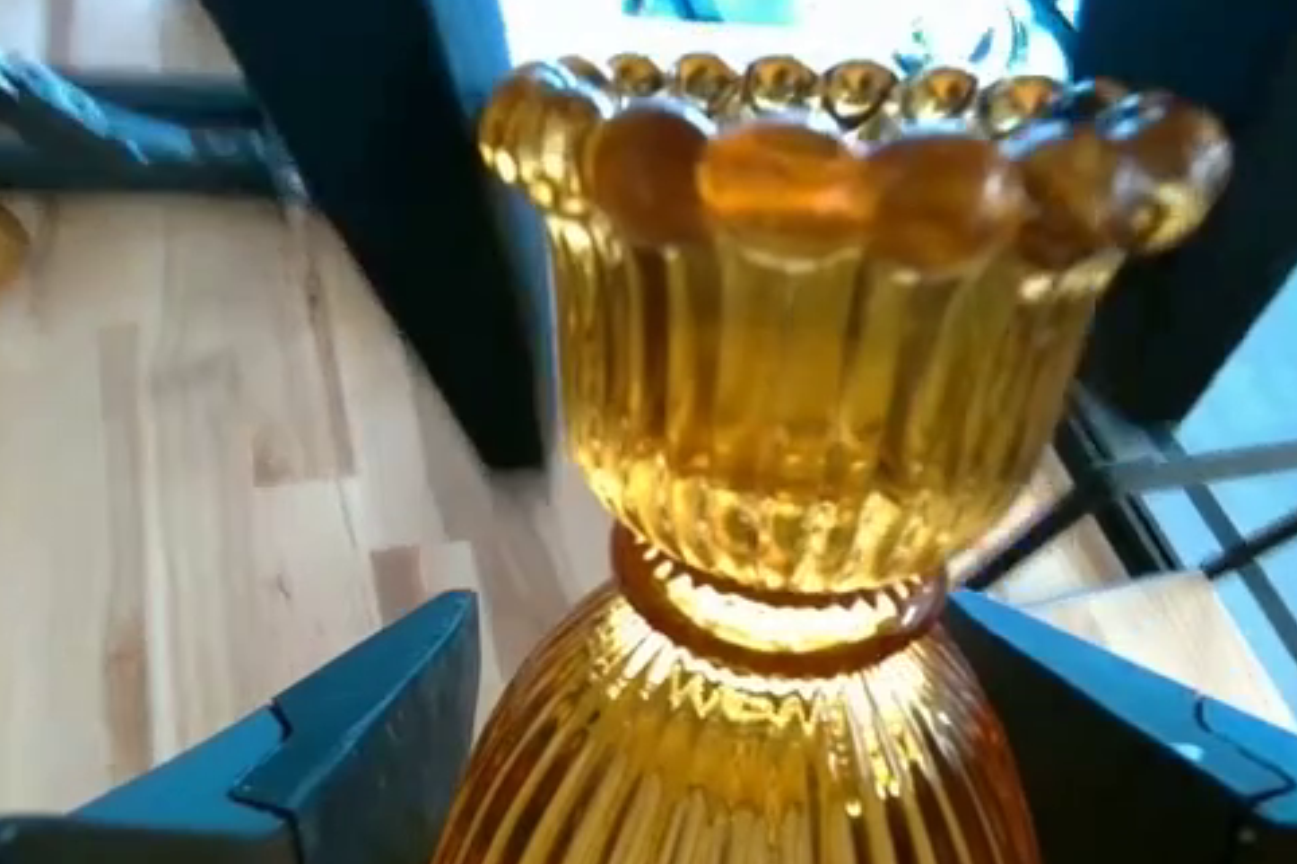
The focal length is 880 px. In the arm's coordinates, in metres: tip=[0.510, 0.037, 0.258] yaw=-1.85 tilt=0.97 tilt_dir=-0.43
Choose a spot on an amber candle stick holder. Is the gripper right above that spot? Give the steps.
Amber candle stick holder: pixel (846, 235)
Going straight down, the gripper lands at: (724, 624)
Gap right in the image ≈ -0.011 m, after correcting for the viewing angle (in raw pixels, the point is right of the landing spot)
Gap up in the image ≈ -0.002 m
Image right, in the arm's axes = (cos(yaw), sin(yaw)) = (cos(-1.85), sin(-1.85)) = (-0.276, -0.961)
Image up, in the arm's axes = (-sin(yaw), cos(yaw)) = (0.961, -0.276)
Move = gap right * image right + gap up * image up = -0.011 * (-0.276, -0.961) + (-0.002) * (0.961, -0.276) = (0.001, 0.011) m
New position = tip + move = (0.510, 0.037) + (0.001, 0.011) = (0.511, 0.048) m
Distance to move = sqrt(0.001^2 + 0.011^2) = 0.011 m
Lined up (within 0.02 m)? 0.011 < 0.02, so yes
